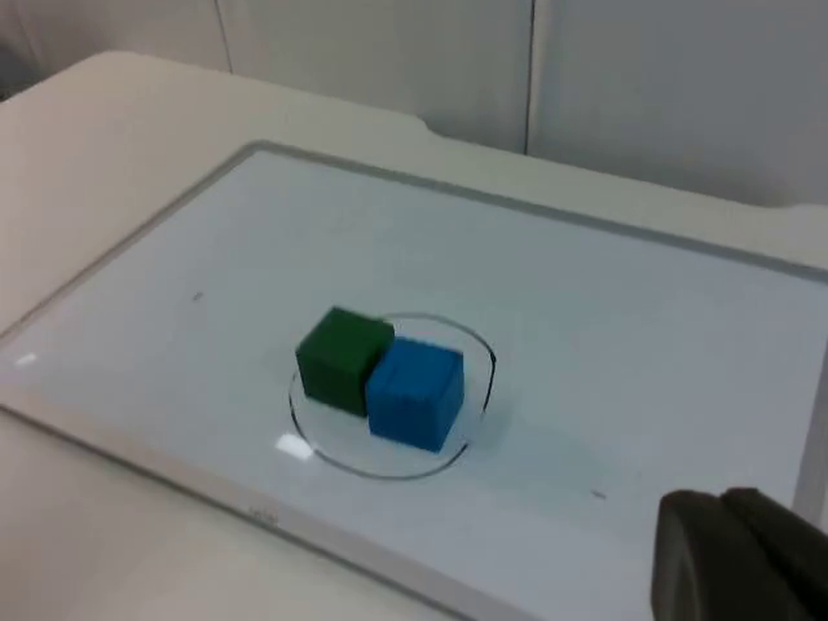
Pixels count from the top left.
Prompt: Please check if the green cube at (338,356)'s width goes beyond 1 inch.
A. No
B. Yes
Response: B

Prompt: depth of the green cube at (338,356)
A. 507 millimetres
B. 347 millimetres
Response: A

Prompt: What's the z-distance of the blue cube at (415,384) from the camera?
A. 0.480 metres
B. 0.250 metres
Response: A

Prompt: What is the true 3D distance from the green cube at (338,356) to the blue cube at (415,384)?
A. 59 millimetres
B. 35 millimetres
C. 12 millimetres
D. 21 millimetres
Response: A

